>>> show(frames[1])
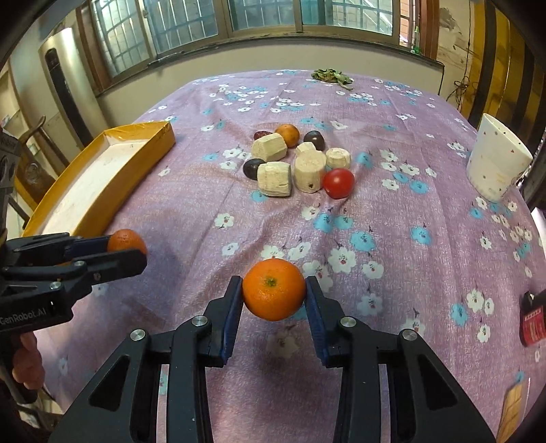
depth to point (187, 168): 24.9 cm
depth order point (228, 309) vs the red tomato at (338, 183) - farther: the red tomato at (338, 183)
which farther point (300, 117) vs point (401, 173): point (300, 117)
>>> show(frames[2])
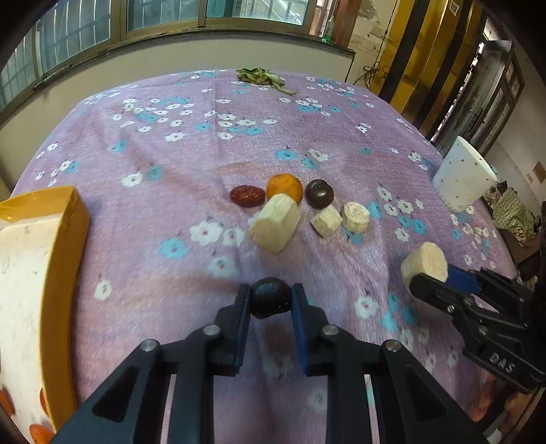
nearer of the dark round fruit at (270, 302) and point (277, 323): the dark round fruit at (270, 302)
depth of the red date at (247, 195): 17.3 cm
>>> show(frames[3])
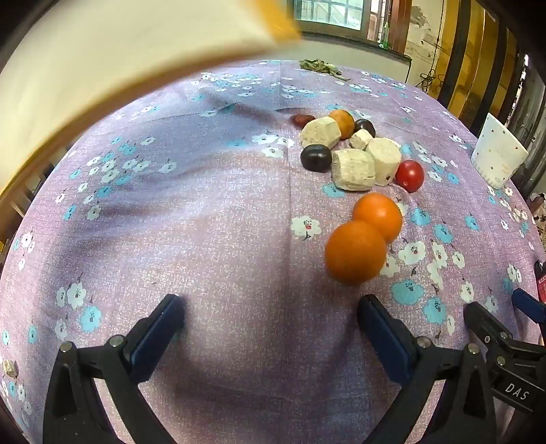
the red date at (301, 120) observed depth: 19.8 cm
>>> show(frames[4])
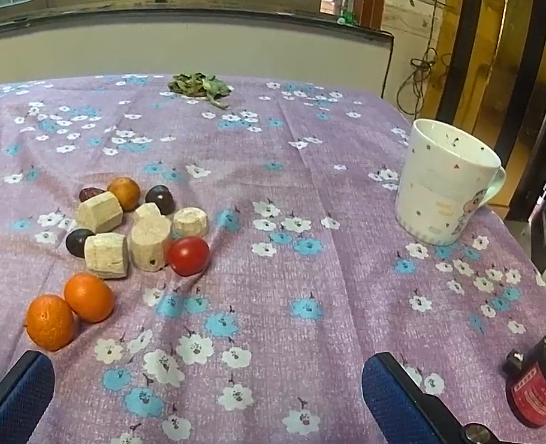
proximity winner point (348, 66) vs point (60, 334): point (60, 334)
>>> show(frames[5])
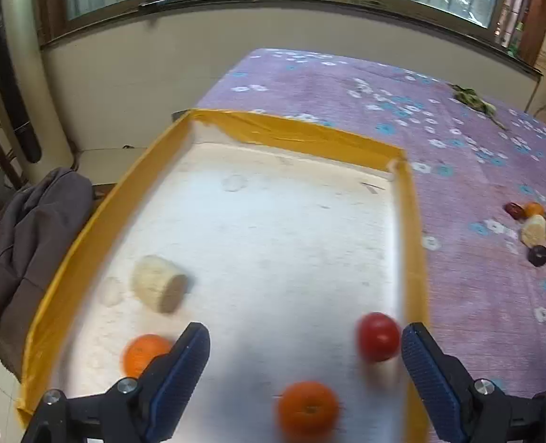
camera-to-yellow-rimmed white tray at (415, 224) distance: 20.1 cm
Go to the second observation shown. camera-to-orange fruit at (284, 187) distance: 16.7 cm
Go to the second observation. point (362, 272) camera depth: 16.3 cm
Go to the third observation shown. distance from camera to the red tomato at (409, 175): 14.7 cm
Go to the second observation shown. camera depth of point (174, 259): 14.6 cm
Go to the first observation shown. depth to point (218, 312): 8.5 cm
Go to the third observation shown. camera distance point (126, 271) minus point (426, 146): -9.7 cm
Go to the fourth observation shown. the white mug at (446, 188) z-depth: 32.0 cm
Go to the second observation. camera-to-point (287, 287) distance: 11.6 cm
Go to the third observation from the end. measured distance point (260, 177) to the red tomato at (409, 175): 13.0 cm
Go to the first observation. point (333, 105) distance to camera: 33.3 cm
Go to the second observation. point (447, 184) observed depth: 23.7 cm
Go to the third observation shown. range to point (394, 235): 10.9 cm
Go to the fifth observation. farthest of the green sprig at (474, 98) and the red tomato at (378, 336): the green sprig
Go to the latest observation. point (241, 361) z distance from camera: 16.4 cm
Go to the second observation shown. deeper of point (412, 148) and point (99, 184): point (412, 148)
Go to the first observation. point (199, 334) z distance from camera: 7.0 cm
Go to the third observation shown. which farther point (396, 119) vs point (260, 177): point (396, 119)
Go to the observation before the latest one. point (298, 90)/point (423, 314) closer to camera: point (423, 314)
